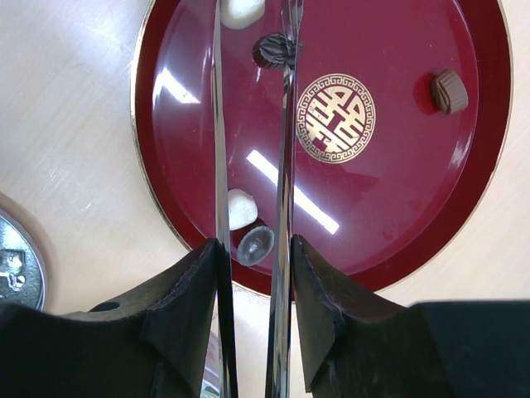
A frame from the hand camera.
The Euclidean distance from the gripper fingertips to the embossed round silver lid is 18.6 cm.
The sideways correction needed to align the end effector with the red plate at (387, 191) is 11.2 cm to the right.
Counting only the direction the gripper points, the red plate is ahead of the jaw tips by 11.1 cm.
